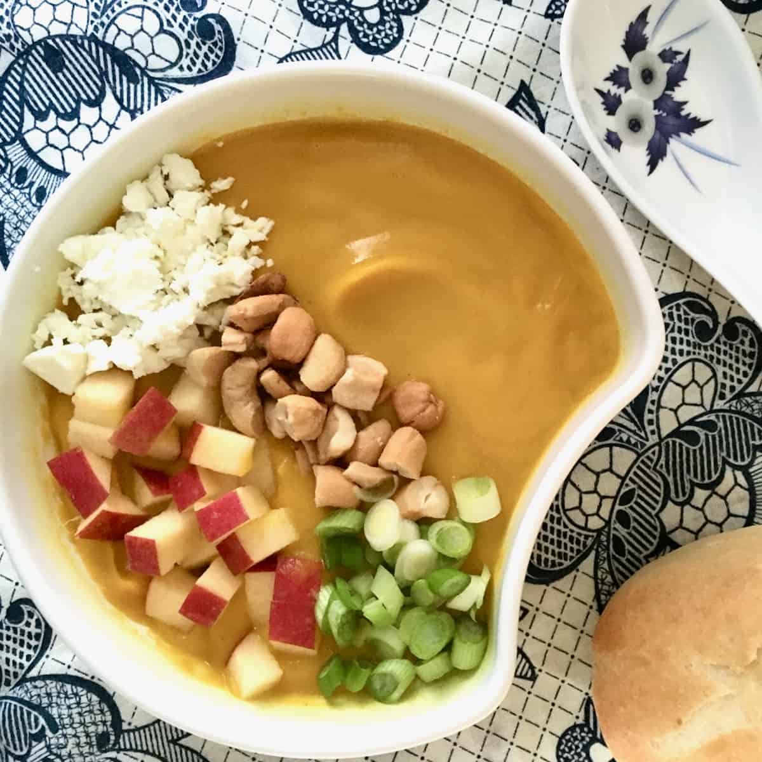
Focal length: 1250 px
Any idea how wide the creamy pureed soup @ (412,312) is in inches? Round it. Tell me briefly. Answer: Just about 6 inches.
How do the apple cube @ (294,605) and the crumbled feta cheese @ (148,279) compare in size? Which is bigger? Answer in a sentence. Answer: The crumbled feta cheese is bigger in reality.
The crumbled feta cheese @ (148,279) — depth in inches? Round it. Tell me briefly. Answer: Somewhere near 12 inches.
